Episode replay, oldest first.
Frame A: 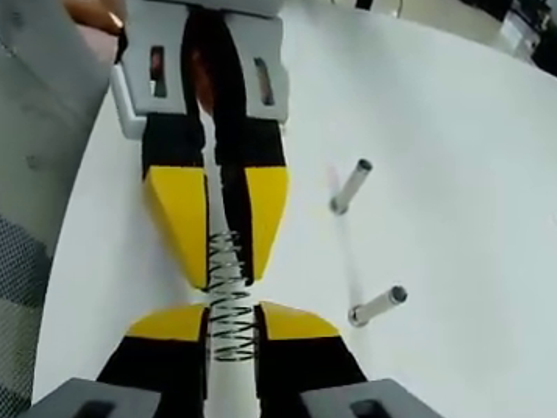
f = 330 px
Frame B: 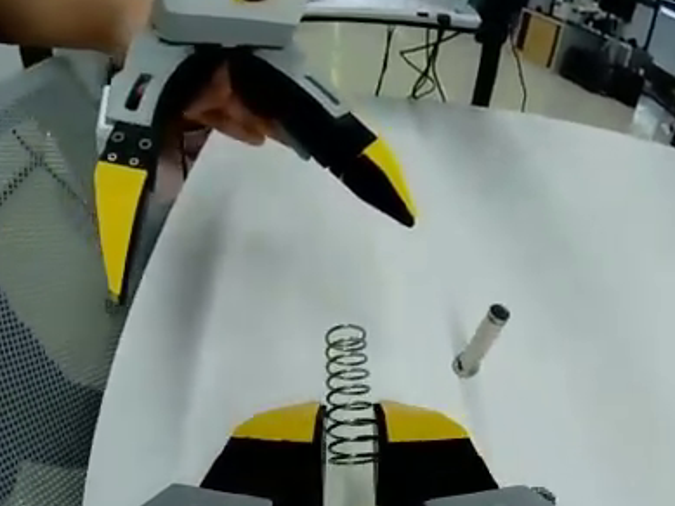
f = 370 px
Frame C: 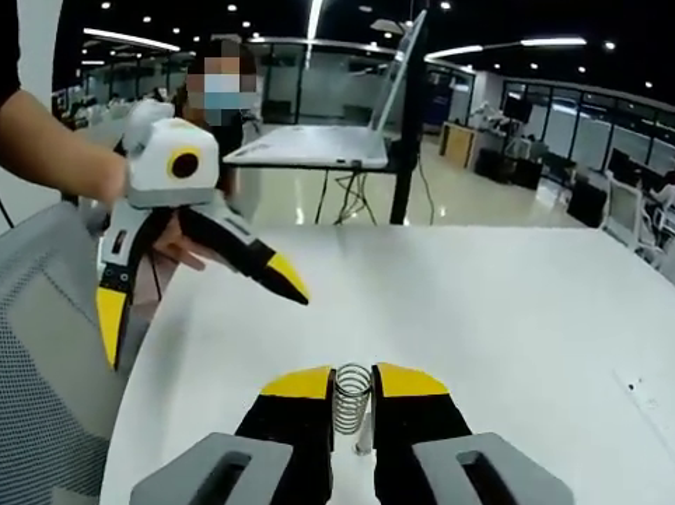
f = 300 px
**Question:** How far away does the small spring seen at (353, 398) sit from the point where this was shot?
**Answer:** about 11.2 cm

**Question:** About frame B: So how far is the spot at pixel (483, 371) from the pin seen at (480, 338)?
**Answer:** about 4.1 cm

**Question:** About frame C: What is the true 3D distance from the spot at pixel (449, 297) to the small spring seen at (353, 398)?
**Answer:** about 32.6 cm

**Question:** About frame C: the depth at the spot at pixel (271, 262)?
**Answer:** about 24.4 cm

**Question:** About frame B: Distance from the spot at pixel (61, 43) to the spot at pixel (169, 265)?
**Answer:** about 19.4 cm

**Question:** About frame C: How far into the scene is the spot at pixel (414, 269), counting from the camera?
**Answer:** about 46.1 cm

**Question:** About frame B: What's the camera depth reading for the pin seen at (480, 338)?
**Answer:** about 18.4 cm

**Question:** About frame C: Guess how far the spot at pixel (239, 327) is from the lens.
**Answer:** about 32.1 cm

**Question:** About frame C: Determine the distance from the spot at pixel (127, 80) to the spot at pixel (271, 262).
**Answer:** about 654.8 cm

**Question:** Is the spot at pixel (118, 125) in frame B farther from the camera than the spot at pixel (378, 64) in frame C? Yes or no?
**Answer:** no

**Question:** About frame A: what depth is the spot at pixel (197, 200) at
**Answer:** about 12.0 cm

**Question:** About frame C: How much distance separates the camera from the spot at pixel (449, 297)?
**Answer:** about 40.1 cm

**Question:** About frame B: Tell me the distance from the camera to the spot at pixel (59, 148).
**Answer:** about 20.1 cm

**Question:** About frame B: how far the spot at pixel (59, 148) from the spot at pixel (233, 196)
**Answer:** about 16.3 cm

